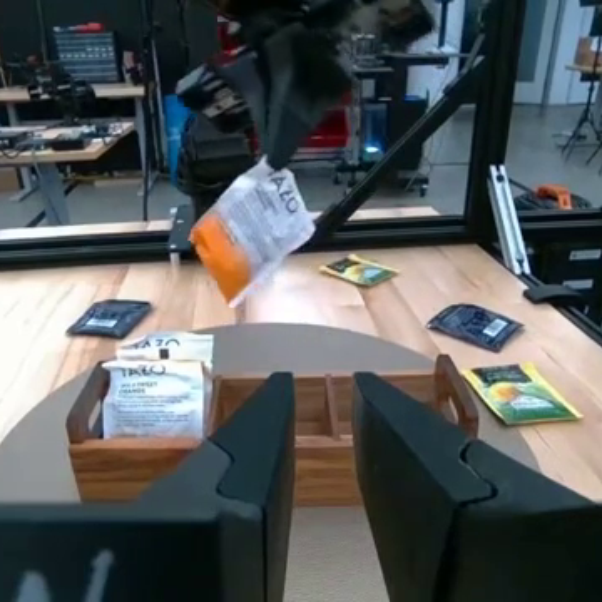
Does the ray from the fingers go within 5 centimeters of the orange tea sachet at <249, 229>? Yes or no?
yes
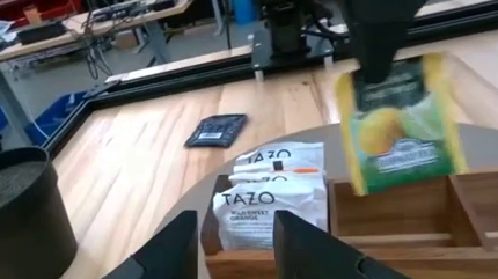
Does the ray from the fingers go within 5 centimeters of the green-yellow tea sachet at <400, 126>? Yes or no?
no
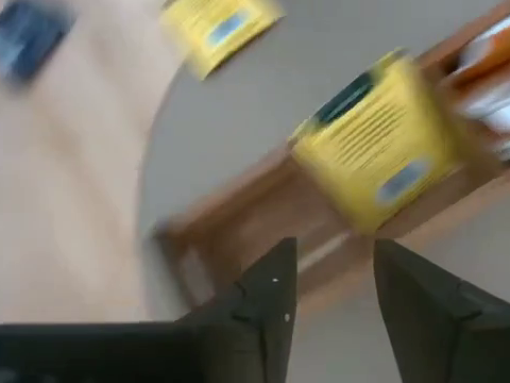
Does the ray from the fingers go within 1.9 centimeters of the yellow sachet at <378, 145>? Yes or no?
no
